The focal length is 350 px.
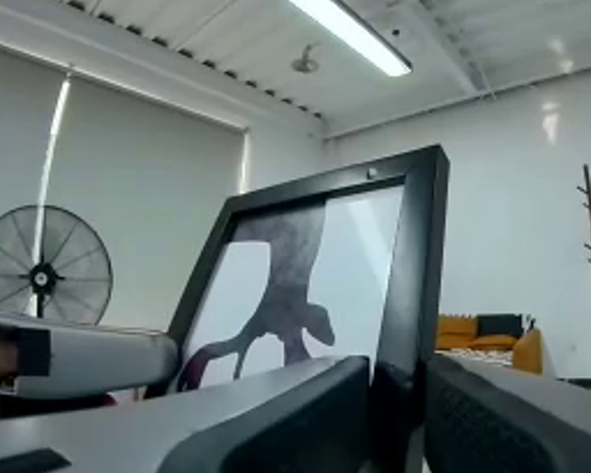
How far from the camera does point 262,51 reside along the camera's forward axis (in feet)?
9.258

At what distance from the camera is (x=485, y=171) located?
9.364ft

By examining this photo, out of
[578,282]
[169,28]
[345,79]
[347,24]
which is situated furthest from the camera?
[345,79]

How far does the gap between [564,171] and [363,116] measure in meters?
2.280

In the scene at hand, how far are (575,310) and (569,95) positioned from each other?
1.888 metres

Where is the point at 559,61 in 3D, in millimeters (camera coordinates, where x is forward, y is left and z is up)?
(2189, -2216, 1501)

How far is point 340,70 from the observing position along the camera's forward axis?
301.9cm

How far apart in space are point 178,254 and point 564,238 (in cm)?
333.9

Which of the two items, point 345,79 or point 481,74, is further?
point 345,79

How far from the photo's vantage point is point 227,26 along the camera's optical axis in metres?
2.489

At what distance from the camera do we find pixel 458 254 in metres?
3.033

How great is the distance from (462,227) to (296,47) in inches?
87.29

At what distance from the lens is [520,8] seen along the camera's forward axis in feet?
5.964

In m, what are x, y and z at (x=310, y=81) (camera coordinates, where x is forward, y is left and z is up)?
(3.285, -0.101, 1.523)

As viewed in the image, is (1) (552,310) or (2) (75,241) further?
(1) (552,310)

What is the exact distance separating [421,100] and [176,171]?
2.504 metres

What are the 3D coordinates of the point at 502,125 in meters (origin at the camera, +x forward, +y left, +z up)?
(2.739, -1.885, 1.017)

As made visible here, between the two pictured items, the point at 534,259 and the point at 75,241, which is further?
the point at 534,259

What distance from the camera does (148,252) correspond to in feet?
10.038

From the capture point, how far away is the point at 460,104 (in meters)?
3.066

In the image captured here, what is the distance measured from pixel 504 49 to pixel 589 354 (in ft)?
8.833

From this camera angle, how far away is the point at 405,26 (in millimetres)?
2276

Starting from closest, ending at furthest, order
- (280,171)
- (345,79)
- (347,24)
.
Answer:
(347,24) → (345,79) → (280,171)
